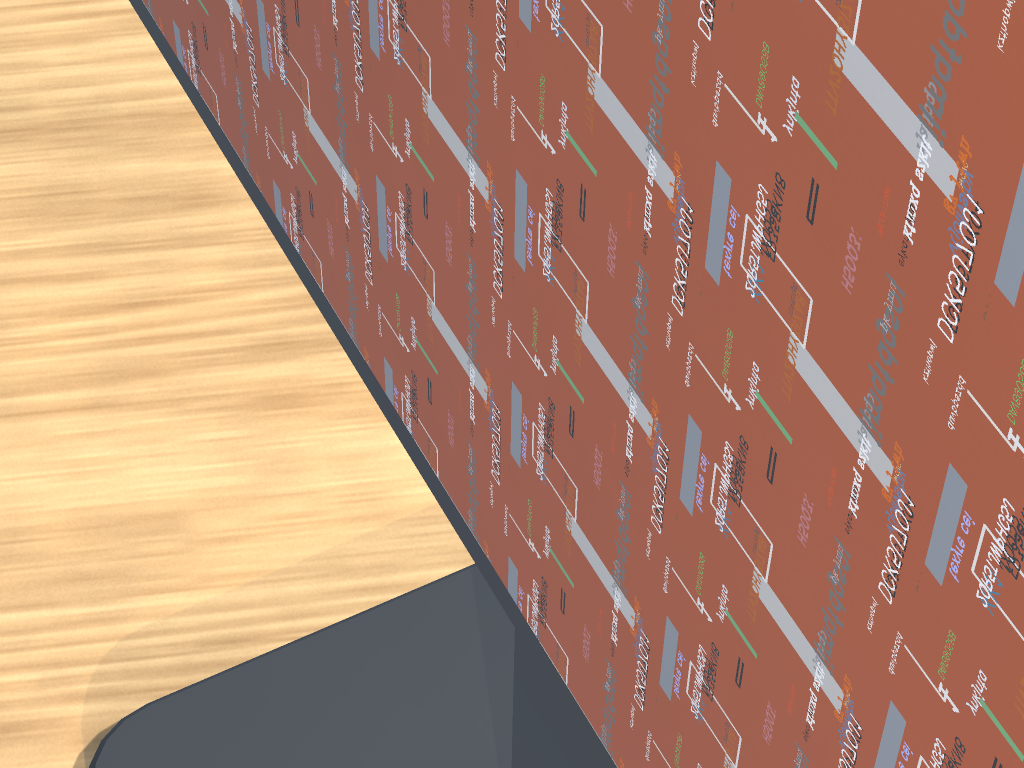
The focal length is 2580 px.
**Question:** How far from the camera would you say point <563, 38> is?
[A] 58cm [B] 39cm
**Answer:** [B]

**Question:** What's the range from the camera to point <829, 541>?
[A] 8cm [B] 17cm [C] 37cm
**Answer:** [C]

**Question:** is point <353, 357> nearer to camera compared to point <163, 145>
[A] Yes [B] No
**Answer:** [A]

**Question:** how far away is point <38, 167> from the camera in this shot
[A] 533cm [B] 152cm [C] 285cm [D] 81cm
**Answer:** [D]

